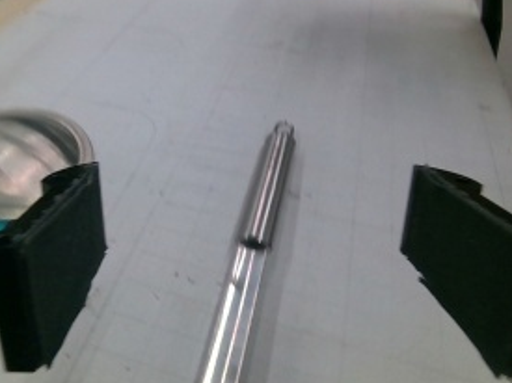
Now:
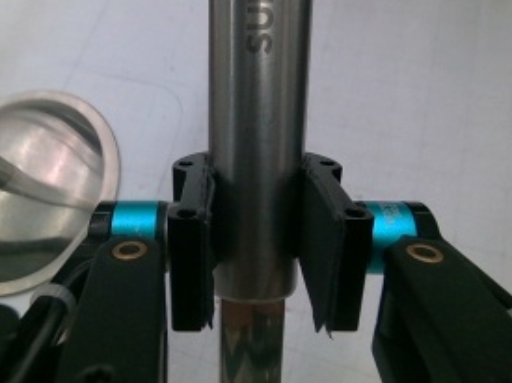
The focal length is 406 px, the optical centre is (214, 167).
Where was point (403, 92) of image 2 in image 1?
[340, 127]
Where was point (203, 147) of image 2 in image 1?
[172, 155]
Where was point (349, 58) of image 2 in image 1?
[297, 104]
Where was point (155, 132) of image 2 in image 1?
[129, 143]
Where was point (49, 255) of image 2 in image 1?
hidden
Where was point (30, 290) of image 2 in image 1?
out of view
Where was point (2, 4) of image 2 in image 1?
[3, 51]
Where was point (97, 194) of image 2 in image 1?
hidden
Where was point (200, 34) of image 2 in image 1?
[175, 81]
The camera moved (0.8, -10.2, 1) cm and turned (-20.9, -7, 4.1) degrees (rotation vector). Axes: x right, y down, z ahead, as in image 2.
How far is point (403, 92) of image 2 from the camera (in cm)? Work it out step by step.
In image 1: (340, 127)
Lens distortion: small
Without the rotation = (340, 127) rotated by (20.9, 7, -4.1) degrees = (407, -55)
Disparity in y = -55 - 92 = -147 px
Pixels from centre = -55 - 167 = -222 px
Depth = (focal length × move down - pixels from centre × move ahead) / disparity = (406 × (-10.2) - (-222) × 1) / (-147) = (-4141.2 - (-222)) / (-147) = -3919.2 / (-147) = 26.7 cm
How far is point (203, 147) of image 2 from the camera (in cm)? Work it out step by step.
In image 1: (172, 155)
Lens distortion: small
Without the rotation = (172, 155) rotated by (20.9, 7, -4.1) degrees = (214, 0)
Disparity in y = 0 - 147 = -147 px
Pixels from centre = 0 - 167 = -167 px
Depth = (focal length × move down - pixels from centre × move ahead) / disparity = (406 × (-10.2) - (-167) × 1) / (-147) = (-4141.2 - (-167)) / (-147) = -3974.2 / (-147) = 27.0 cm
